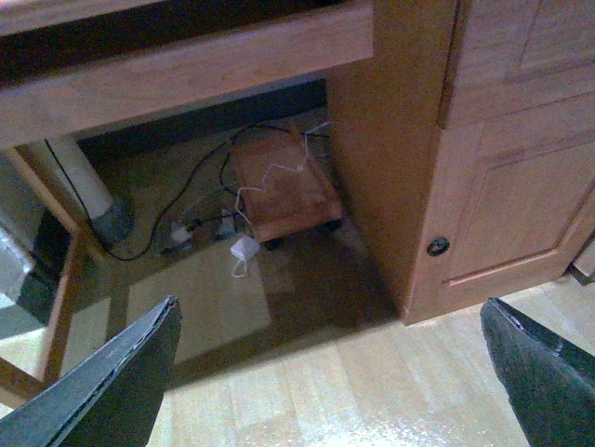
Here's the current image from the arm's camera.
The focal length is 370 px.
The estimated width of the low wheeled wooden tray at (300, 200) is 23.1 centimetres.
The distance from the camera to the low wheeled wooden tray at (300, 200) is 97.0 centimetres.
